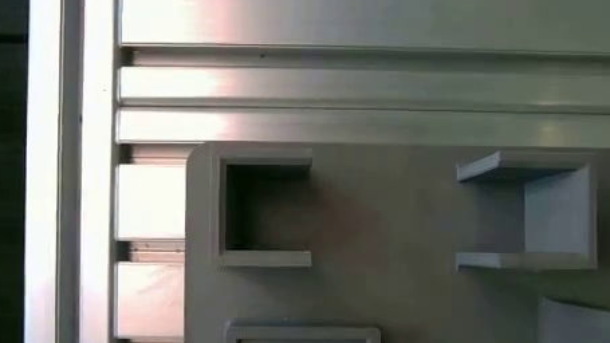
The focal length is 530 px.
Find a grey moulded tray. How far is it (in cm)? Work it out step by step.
Location: (550, 232)
Edge pixels: (526, 152), (526, 269)
Size in pixels = 269 - 152 = 117 px
Physical size: about 3.9 cm
Distance = focal length * physical size / size in pixels = 530 * 3.9 / 117 = 17.7 cm
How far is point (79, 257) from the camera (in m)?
0.217
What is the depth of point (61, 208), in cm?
21.7
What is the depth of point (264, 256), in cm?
17.2
